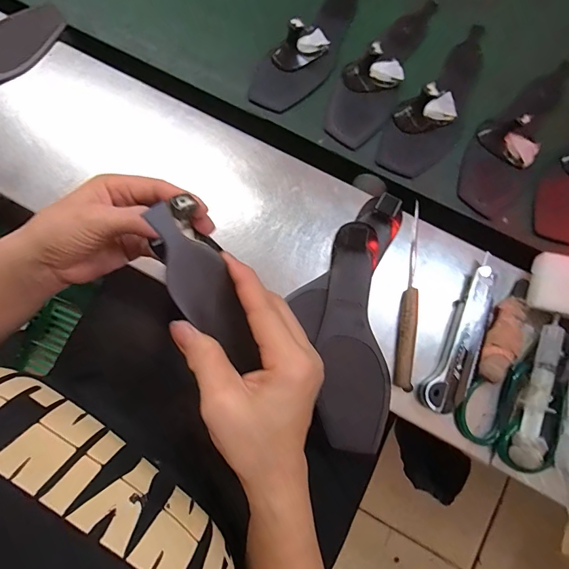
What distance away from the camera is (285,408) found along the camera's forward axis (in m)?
0.226

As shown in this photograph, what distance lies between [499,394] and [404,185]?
0.249 m

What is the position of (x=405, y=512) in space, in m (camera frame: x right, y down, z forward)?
(0.345, 0.652, 1.113)

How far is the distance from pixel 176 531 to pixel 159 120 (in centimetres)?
42.2

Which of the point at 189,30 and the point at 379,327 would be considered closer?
the point at 379,327

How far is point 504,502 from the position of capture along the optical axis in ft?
3.722

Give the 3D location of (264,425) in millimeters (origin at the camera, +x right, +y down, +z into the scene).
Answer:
(-11, 81, 223)

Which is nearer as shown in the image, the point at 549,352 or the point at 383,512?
the point at 549,352

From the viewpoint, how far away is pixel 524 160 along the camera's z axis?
0.456 m

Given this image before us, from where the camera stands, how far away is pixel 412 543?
1107mm

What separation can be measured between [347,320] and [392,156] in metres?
0.212

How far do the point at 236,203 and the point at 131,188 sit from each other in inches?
6.06

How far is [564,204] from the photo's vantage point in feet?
1.472

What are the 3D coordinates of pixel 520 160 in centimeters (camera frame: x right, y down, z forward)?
(27.5, -14.4, 45.6)

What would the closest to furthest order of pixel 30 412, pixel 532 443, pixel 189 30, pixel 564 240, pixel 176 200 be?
pixel 30 412 < pixel 176 200 < pixel 532 443 < pixel 564 240 < pixel 189 30

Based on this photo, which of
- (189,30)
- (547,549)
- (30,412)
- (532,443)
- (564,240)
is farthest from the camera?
(547,549)

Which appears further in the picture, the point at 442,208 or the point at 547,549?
the point at 547,549

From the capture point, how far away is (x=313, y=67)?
49.3cm

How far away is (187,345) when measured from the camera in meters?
0.247

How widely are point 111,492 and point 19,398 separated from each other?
0.260 feet

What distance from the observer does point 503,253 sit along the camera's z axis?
0.430 metres

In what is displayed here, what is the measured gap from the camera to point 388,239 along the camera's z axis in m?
0.426

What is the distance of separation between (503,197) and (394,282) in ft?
0.554
